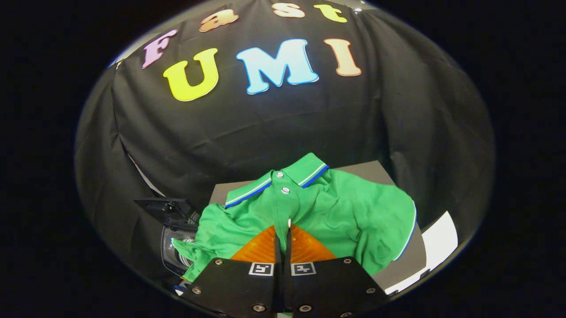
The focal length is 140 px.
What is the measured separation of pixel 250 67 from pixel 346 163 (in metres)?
0.927

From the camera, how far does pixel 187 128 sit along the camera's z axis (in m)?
0.647

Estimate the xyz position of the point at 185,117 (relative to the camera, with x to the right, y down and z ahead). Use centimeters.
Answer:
(-55.6, -29.8, 61.0)

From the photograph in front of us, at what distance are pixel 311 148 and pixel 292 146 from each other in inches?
4.79

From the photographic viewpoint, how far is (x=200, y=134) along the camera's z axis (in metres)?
0.694

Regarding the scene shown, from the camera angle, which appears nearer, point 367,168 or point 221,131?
point 367,168

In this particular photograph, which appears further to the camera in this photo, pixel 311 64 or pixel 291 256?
pixel 311 64

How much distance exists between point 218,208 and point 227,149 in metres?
0.623

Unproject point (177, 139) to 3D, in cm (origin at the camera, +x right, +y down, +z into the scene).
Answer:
(-63.8, -17.1, 65.1)

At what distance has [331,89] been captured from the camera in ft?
2.086

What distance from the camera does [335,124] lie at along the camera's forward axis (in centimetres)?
77.8

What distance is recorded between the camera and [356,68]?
1.805 ft

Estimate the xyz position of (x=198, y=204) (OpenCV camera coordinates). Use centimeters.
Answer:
(-67.7, 34.8, 91.9)

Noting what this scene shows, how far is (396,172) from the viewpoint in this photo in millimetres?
731

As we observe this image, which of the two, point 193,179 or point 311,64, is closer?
point 311,64

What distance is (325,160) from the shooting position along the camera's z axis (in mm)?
940

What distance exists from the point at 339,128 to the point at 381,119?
0.300 metres

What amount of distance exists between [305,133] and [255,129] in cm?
28.2

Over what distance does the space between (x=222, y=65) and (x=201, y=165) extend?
0.676 m

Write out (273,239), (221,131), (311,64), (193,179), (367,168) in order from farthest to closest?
(193,179) > (221,131) > (311,64) > (367,168) > (273,239)

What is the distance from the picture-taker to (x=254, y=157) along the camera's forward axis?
2.810 ft

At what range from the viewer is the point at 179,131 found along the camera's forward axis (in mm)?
634

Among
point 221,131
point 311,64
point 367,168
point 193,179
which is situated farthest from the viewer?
point 193,179
